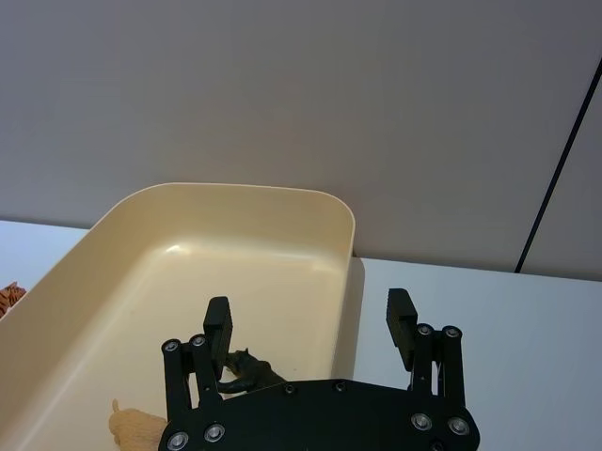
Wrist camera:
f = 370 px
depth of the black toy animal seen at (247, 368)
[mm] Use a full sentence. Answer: In camera coordinates, the black toy animal seen at (247, 368) has a depth of 307 mm.
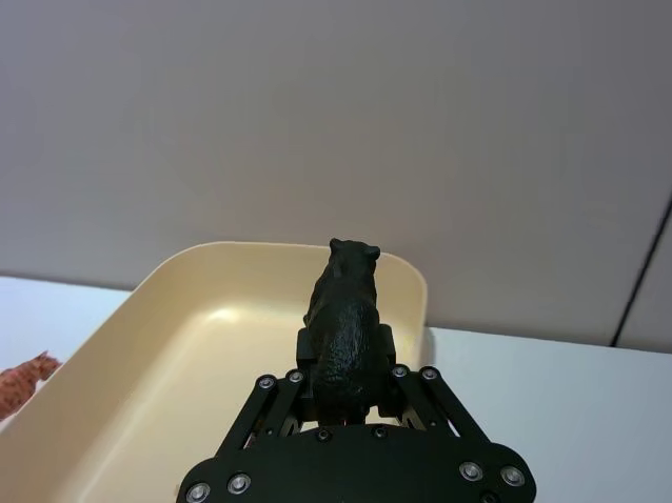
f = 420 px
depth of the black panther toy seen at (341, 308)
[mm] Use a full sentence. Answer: In camera coordinates, the black panther toy seen at (341, 308) has a depth of 158 mm.
